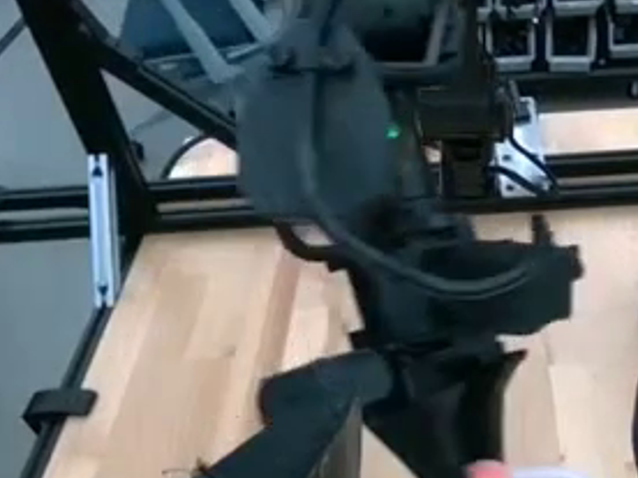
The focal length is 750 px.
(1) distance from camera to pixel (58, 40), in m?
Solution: 0.71 m.
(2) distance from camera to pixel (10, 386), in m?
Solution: 1.88 m.
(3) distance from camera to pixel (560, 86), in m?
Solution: 2.36 m.
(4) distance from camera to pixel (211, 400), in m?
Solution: 0.66 m.
